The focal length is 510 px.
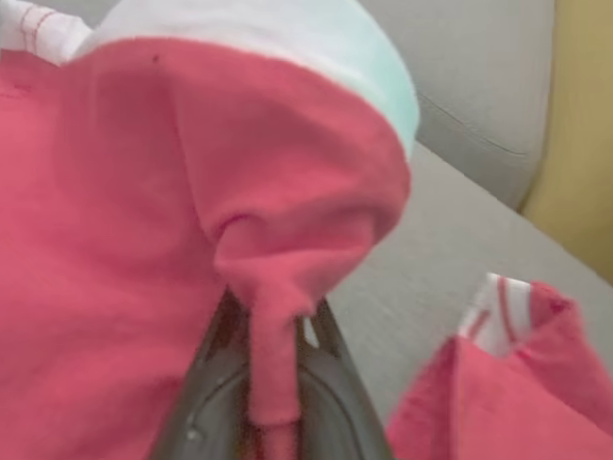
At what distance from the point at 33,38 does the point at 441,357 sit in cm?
17.5

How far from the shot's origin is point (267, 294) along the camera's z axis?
77mm

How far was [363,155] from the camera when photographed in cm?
8.1

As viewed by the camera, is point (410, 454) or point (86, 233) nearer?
point (86, 233)

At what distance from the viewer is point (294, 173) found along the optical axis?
8.0 centimetres

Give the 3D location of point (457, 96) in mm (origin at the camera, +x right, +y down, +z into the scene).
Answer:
(145, -129, 510)

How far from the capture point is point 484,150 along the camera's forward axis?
51.4 centimetres

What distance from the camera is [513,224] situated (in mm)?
345

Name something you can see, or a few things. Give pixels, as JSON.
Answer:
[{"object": "garment", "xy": [270, 315]}]

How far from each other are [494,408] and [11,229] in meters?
0.15

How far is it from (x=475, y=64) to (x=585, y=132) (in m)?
0.13

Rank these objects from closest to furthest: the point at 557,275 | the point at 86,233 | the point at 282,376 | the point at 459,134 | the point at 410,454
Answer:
the point at 282,376
the point at 86,233
the point at 410,454
the point at 557,275
the point at 459,134

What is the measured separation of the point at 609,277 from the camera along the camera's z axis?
466 millimetres

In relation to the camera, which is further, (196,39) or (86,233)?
(86,233)

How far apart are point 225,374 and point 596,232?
0.47m

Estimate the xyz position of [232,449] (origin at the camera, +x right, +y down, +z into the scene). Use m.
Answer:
(-0.010, 0.029, 0.066)

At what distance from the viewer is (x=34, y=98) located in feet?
0.46

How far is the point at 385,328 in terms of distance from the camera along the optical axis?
0.21m
